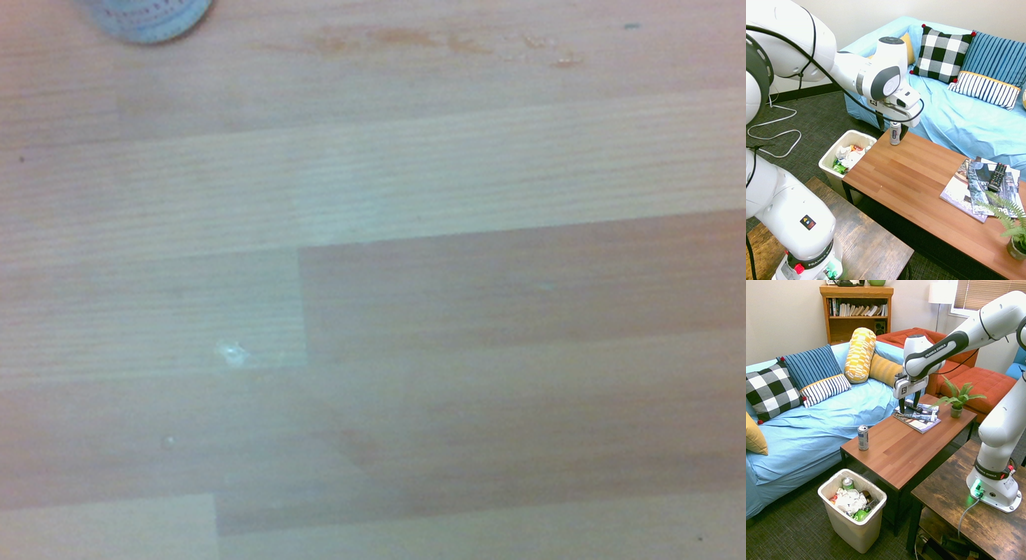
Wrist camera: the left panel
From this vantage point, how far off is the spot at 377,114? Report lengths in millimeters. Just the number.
439
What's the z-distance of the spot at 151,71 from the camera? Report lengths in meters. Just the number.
0.441
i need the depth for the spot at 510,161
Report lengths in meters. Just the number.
0.436
